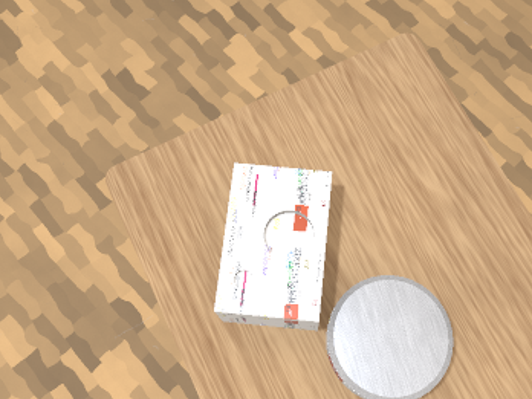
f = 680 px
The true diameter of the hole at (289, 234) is 1.3 inches.
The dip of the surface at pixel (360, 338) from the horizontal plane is 0 deg.
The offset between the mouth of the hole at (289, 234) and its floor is 0.3 inches.
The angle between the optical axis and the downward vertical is 17 deg.
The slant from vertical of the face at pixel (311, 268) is 90 deg.
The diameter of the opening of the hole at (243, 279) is 0.5 inches.
